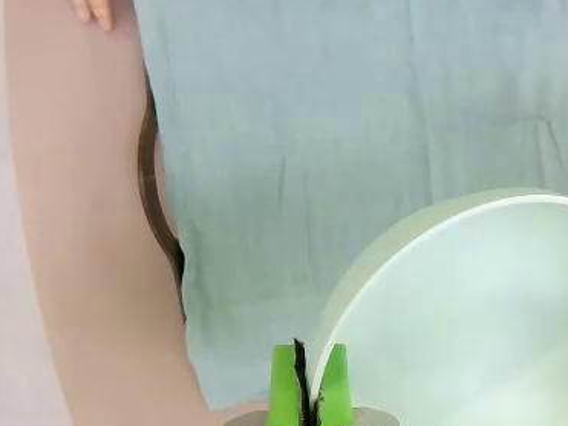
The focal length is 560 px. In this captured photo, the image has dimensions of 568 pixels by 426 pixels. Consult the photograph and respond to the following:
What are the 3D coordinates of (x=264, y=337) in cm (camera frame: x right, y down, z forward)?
(-1.6, 9.4, 41.5)

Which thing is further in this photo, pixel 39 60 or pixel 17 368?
pixel 17 368

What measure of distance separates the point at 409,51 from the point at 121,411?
14.55 inches

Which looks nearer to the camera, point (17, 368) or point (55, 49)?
point (55, 49)

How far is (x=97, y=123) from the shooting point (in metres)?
0.411

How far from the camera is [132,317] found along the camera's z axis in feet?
1.400

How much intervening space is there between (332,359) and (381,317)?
0.034 m

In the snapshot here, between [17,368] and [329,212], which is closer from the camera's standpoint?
[329,212]

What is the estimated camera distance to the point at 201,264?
1.349 feet

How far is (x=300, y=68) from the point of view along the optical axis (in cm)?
39.8

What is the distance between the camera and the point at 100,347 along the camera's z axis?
1.406ft

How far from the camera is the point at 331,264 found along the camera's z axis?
0.420 metres

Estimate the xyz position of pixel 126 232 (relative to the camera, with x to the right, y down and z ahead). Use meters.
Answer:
(-0.122, 0.014, 0.419)

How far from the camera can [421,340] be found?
0.567 feet

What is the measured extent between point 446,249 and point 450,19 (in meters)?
0.294

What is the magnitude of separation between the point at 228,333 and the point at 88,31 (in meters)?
0.257

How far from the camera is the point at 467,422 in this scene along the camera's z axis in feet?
0.585

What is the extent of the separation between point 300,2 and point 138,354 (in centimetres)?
29.8

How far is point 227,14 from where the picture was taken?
0.383 m

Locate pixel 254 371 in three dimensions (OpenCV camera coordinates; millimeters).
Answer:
(-24, 122, 418)

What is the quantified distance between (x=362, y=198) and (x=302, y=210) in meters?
0.046
